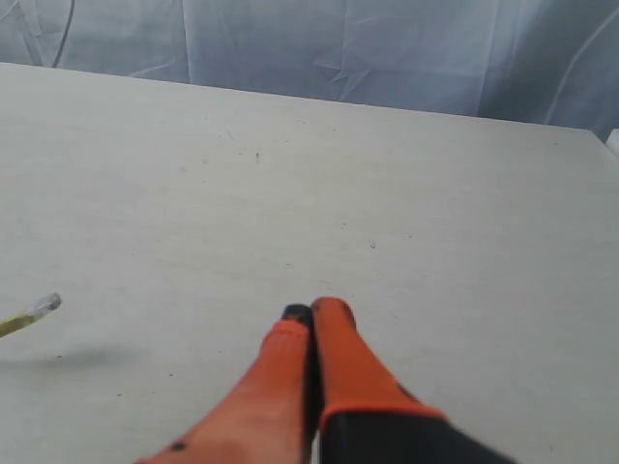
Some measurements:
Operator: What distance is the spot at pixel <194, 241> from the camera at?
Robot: The estimated depth of the spot at pixel <194, 241> from the camera is 0.403 m.
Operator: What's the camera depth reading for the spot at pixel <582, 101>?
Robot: In camera coordinates, the spot at pixel <582, 101> has a depth of 0.716 m.
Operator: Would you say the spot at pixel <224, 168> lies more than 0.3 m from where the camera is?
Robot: Yes.
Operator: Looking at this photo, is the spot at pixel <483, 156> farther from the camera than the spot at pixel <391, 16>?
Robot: No.
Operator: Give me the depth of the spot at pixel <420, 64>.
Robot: The z-distance from the camera to the spot at pixel <420, 64> is 0.737 m.
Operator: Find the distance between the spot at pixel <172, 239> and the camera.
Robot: The estimated depth of the spot at pixel <172, 239> from the camera is 0.403 m.
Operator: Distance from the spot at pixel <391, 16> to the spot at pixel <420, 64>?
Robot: The spot at pixel <391, 16> lies at a distance from the spot at pixel <420, 64> of about 0.084 m.
